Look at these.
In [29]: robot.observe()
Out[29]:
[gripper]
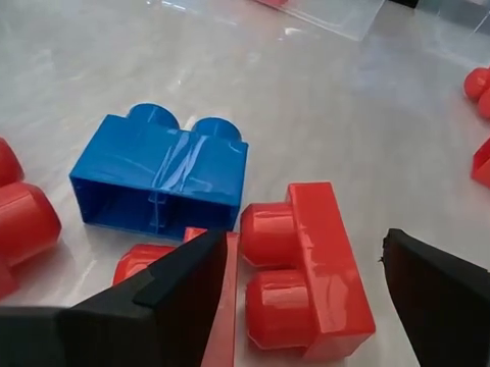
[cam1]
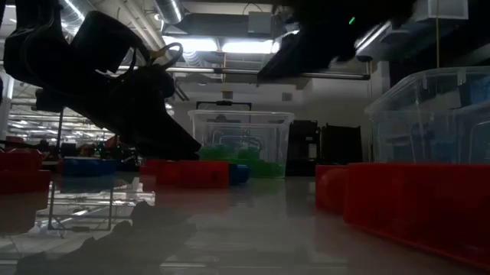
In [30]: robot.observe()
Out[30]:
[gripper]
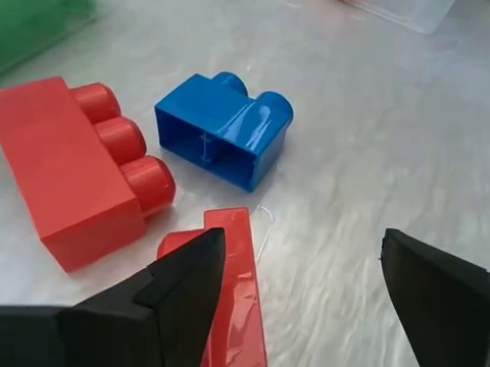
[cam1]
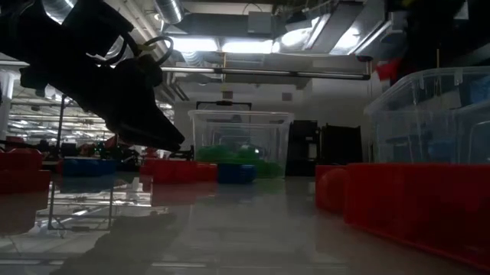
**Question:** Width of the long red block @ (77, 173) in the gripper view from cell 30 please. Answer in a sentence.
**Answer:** The true width of the long red block @ (77, 173) in the gripper view from cell 30 is 5.5 cm.

